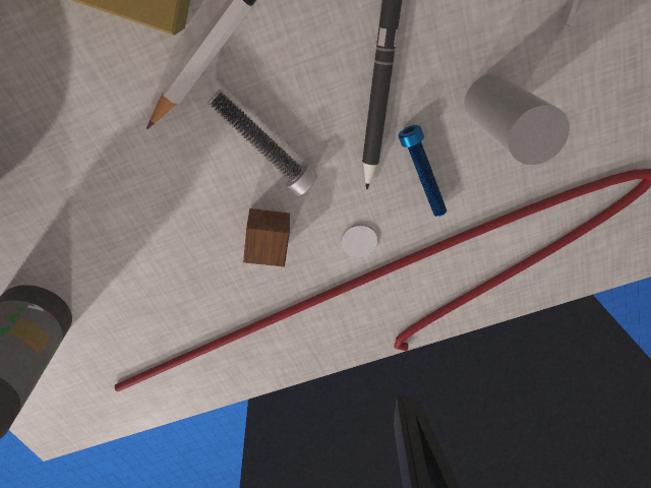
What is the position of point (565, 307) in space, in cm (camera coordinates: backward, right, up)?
(-75.3, 37.4, -9.9)

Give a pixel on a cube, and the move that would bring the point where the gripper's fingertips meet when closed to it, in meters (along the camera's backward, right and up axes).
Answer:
(267, 237), offset (-0.149, 0.004, 0.040)

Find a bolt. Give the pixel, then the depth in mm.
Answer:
(264, 144), 239 mm

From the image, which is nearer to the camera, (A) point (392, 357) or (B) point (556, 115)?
(B) point (556, 115)

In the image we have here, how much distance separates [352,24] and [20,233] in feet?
0.690

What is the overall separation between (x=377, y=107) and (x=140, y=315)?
19.2 centimetres

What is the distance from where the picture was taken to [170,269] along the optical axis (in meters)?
0.286

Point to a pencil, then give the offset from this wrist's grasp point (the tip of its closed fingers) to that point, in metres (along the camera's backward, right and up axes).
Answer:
[200,56], offset (-0.115, -0.022, 0.121)

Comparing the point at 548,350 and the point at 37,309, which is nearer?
the point at 37,309

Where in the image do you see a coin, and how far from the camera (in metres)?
(359, 240), 0.281 metres

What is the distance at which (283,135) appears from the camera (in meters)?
0.249

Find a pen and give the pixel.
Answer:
(380,84)

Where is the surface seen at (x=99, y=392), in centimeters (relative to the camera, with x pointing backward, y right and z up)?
(-33.3, -15.7, -10.3)

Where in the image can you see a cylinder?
(517, 119)

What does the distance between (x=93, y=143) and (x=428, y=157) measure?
175 mm

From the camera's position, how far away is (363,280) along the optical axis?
29.2cm

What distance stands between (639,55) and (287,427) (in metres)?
0.669

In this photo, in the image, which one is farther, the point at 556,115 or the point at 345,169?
the point at 345,169

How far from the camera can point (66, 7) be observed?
213mm

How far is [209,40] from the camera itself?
0.215 meters

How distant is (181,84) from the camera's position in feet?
0.735

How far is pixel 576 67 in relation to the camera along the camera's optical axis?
0.240 m

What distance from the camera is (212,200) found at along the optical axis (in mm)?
265
